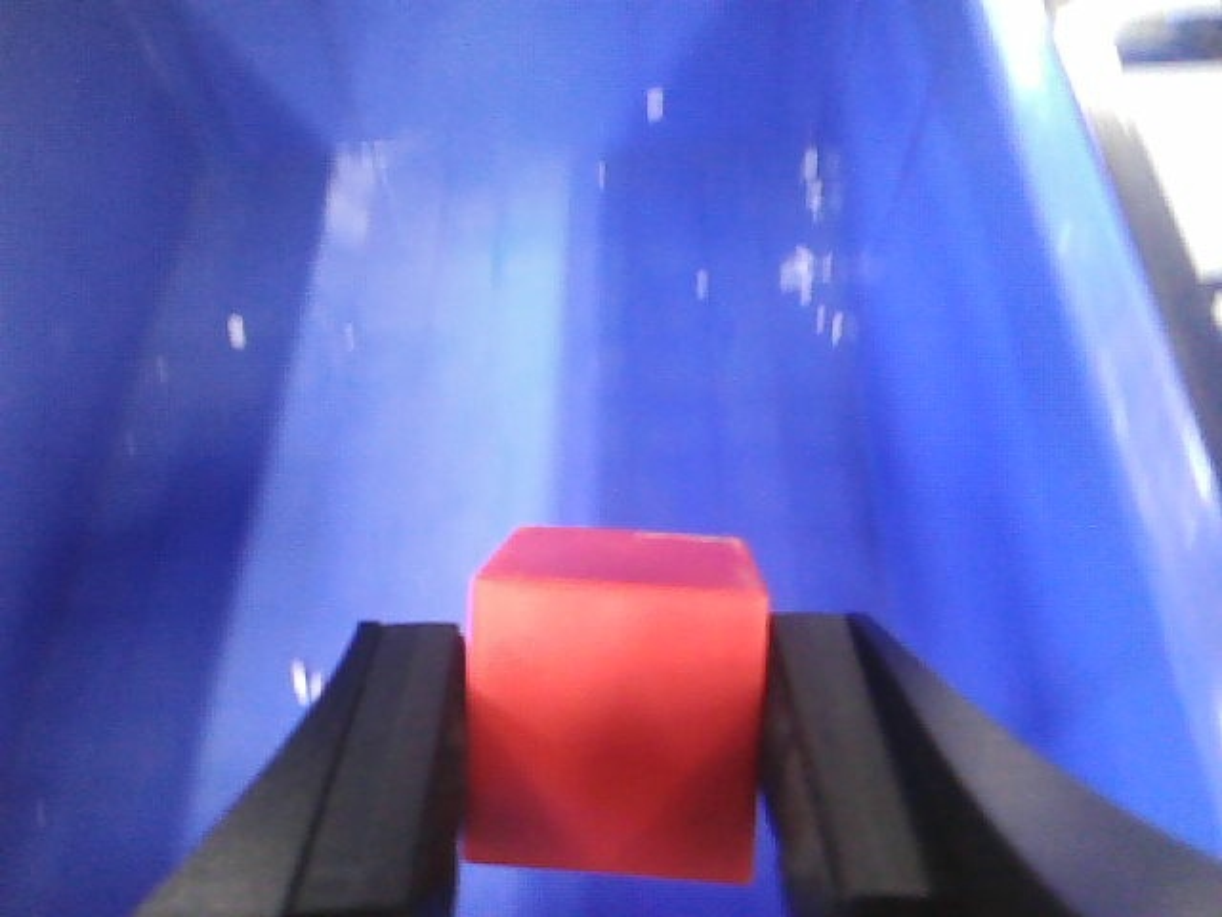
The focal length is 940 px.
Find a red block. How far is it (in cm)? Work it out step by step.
Location: (617, 650)
Opposite edges: (467, 693), (761, 712)
Size in the image = sqrt((761 - 467)**2 + (712 - 693)**2) = 295 px
True size ~ 3.2 cm
Depth = focal length * true size / size in the image = 940 * 3.2 / 295 = 10.2 cm
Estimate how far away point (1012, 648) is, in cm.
24.9
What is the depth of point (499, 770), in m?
0.106
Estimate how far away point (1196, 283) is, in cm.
41.1
